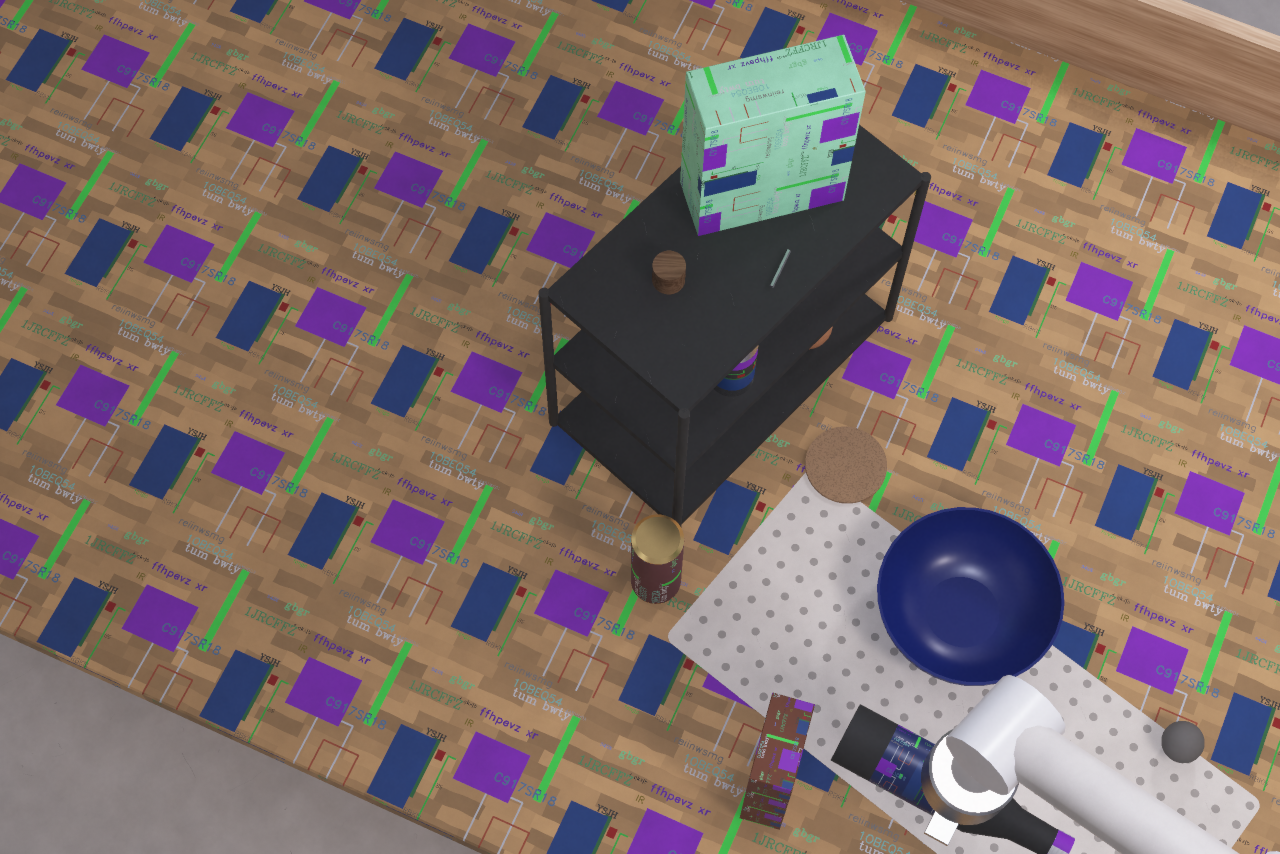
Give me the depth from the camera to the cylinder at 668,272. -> roughly 1.95 meters
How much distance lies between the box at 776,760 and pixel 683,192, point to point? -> roughly 0.55 meters
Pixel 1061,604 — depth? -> roughly 2.12 meters
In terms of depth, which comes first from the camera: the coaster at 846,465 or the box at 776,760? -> the box
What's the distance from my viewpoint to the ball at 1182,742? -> roughly 2.09 meters
